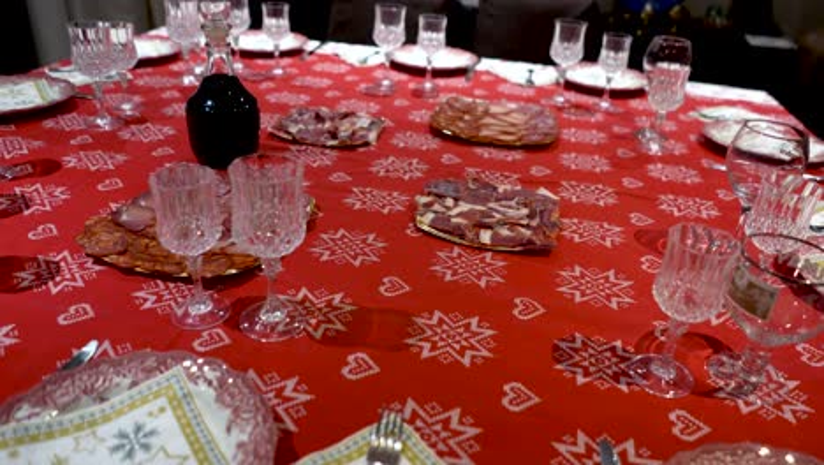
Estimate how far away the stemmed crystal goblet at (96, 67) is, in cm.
132.6
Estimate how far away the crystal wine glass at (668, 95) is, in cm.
143.4
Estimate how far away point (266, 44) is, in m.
2.01
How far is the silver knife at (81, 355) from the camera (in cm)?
72.2
